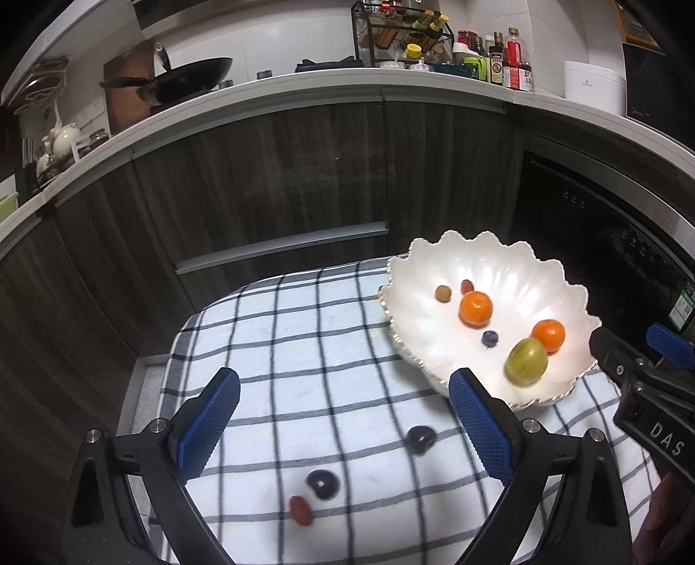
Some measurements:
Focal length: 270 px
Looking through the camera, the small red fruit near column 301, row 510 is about 17.0 centimetres away.
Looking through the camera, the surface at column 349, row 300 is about 38.3 centimetres away.
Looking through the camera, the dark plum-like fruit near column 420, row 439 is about 20.9 centimetres away.
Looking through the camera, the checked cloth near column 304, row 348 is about 32.3 centimetres away.
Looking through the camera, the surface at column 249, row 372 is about 29.8 centimetres away.
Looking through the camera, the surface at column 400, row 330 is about 27.7 centimetres away.
